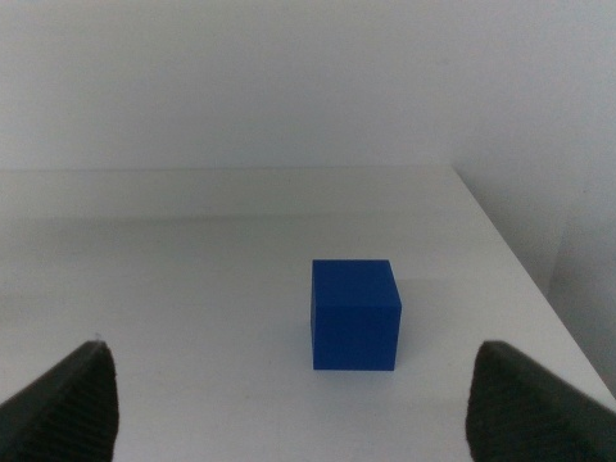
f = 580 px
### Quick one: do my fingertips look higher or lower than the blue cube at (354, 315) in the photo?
Lower

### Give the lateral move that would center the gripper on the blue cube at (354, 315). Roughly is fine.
Right 4 cm

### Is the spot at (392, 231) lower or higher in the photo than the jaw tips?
Higher

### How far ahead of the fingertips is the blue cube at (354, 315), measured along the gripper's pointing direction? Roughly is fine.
20 cm

